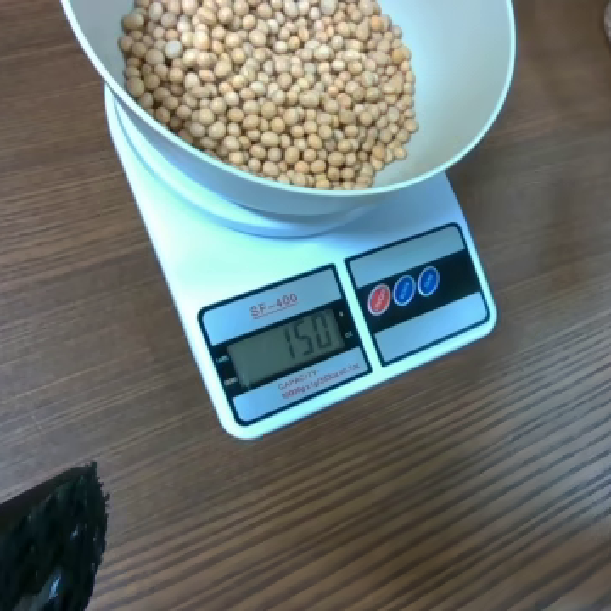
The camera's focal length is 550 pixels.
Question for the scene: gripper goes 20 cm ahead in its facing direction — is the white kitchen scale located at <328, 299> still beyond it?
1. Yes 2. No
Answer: 2. No
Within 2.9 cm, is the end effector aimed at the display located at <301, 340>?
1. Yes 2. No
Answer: 2. No
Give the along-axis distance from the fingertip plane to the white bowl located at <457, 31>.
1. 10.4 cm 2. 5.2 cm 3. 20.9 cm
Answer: 3. 20.9 cm
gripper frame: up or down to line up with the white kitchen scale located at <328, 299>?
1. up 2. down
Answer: 2. down
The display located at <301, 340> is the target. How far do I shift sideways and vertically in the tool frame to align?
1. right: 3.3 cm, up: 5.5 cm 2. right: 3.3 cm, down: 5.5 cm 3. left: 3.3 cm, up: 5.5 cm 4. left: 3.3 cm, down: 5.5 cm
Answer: 4. left: 3.3 cm, down: 5.5 cm
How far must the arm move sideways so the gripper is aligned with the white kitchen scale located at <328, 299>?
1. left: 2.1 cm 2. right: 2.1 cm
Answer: 1. left: 2.1 cm
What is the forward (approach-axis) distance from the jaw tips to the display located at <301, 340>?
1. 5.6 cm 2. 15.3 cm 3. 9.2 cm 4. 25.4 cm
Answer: 2. 15.3 cm
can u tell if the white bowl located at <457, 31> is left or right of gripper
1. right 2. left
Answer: 1. right
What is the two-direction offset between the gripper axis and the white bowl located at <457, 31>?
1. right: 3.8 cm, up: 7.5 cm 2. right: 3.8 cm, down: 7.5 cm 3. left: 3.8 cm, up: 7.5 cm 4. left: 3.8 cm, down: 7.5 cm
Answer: 1. right: 3.8 cm, up: 7.5 cm
